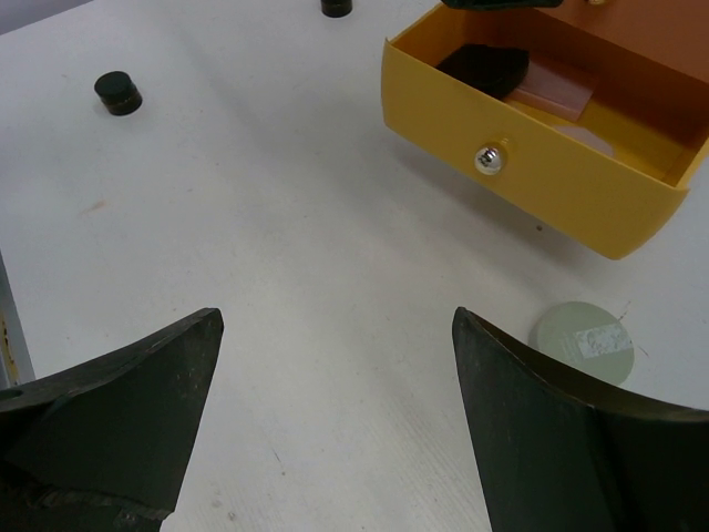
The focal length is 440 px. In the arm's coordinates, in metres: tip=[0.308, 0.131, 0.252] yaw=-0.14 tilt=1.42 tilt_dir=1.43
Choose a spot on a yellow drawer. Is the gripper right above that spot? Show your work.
Yellow drawer: pixel (609, 202)
Spot straight below the gripper: (355, 440)
Offset right in the picture ≈ 0.164 m
Offset up in the picture ≈ 0.116 m
Picture right, in the arm's axes = (cos(yaw), sin(yaw)) = (cos(-0.14), sin(-0.14)) = (0.990, -0.140)
Picture up, in the arm's axes = (-sin(yaw), cos(yaw)) = (0.140, 0.990)
Move = offset right × picture right + offset up × picture up = 0.164 × (0.990, -0.140) + 0.116 × (0.140, 0.990) = (0.179, 0.092) m
Target = tip + move = (0.308, 0.131) + (0.179, 0.092) = (0.487, 0.223) m
Distance to move = √(0.179² + 0.092²) = 0.201 m
Lined up (within 0.02 m)? 0.201 ≥ 0.02, so no
